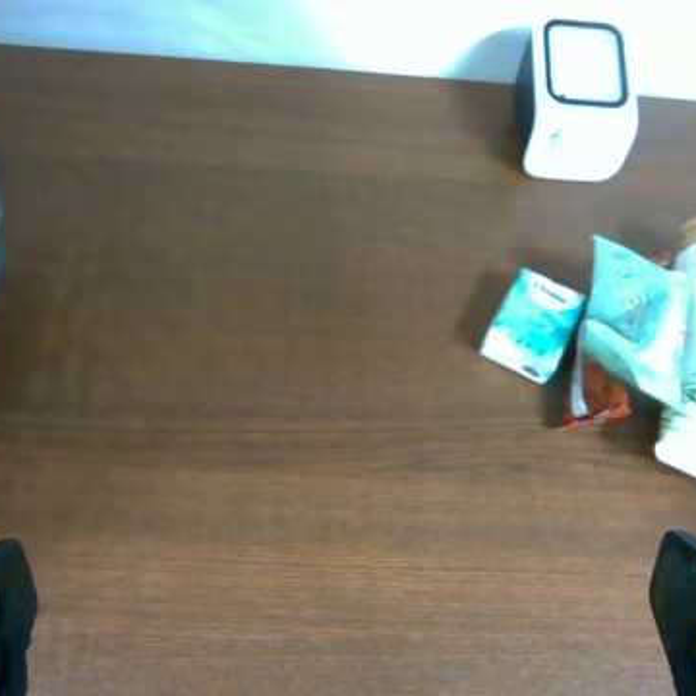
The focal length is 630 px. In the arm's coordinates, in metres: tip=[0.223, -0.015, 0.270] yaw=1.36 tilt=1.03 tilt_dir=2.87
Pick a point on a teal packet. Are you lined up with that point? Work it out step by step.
Teal packet: at (528, 335)
Spot straight below the gripper: below the image
Offset right in the image: about 0.151 m
Offset up in the image: about 0.225 m
Image right, in the arm's axes = (cos(yaw), sin(yaw)) = (cos(1.36), sin(1.36)) = (0.209, 0.978)
Image up, in the arm's axes = (-sin(yaw), cos(yaw)) = (-0.978, 0.209)
Move = offset right * image right + offset up * image up = 0.151 * (0.209, 0.978) + 0.225 * (-0.978, 0.209) = (-0.188, 0.195) m
Goal = tip + move = (0.223, -0.015) + (-0.188, 0.195) = (0.035, 0.180) m
Distance to move = sqrt((-0.188)^2 + 0.195^2) = 0.271 m
Lined up (within 0.02 m)? 0.271 >= 0.02, so no
